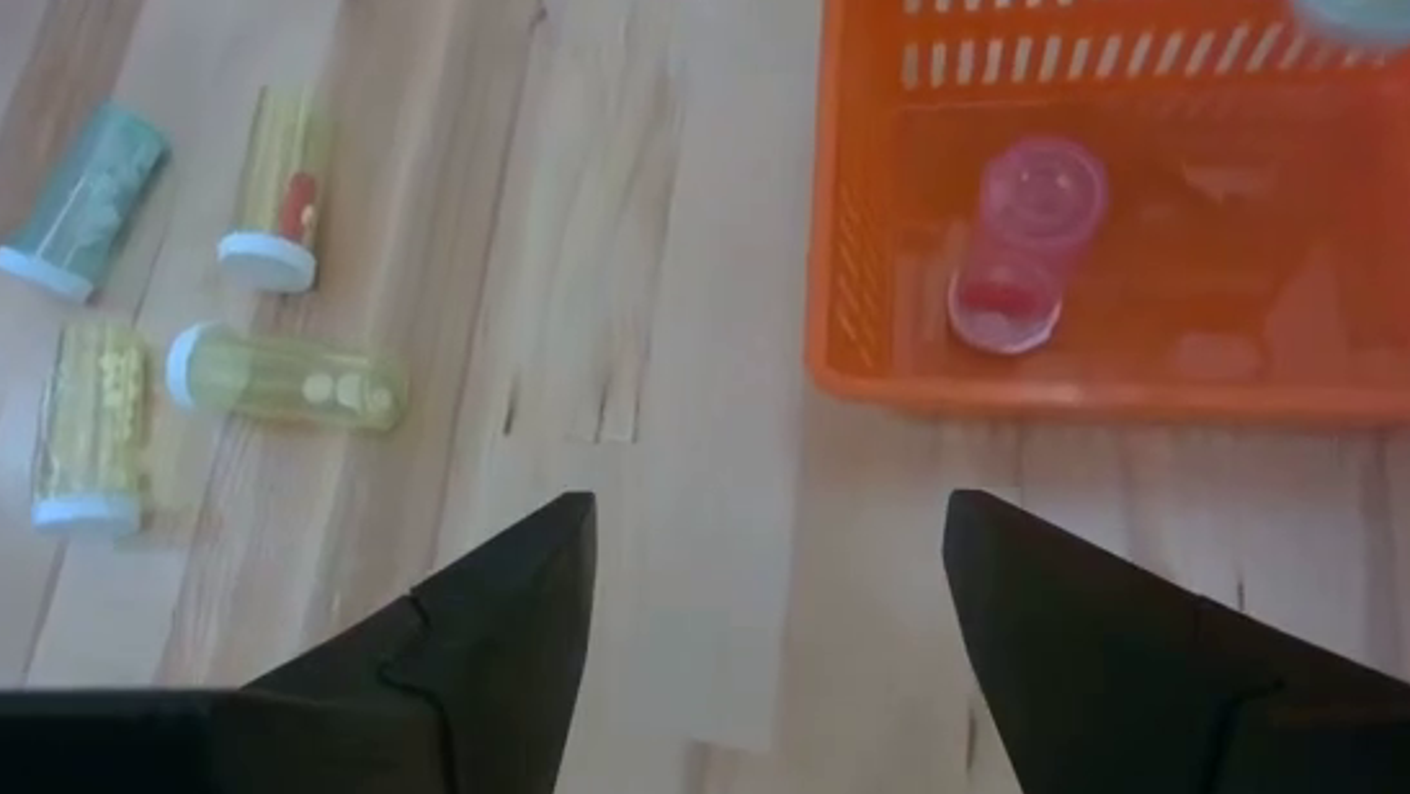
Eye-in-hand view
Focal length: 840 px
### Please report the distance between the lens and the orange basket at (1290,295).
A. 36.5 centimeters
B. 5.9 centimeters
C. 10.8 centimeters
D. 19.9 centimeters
D.

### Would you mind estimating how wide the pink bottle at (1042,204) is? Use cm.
2.0 centimeters.

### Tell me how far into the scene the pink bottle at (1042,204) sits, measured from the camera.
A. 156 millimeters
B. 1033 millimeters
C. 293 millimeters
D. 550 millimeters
A.

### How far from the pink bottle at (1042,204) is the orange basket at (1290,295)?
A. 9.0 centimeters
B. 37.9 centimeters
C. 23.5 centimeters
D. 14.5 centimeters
A.

